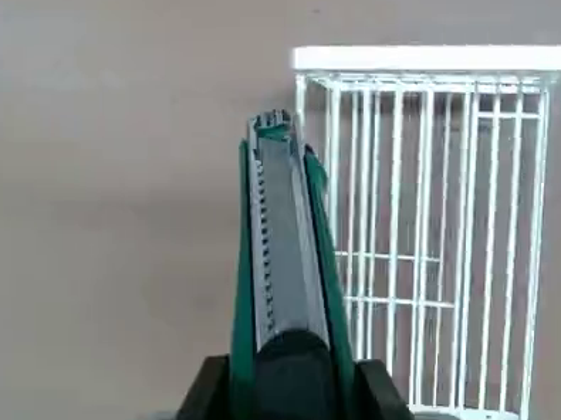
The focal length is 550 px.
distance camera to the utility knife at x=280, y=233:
6.1 inches.
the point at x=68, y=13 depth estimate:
20.5 inches.
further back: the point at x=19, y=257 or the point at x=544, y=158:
The point at x=19, y=257.
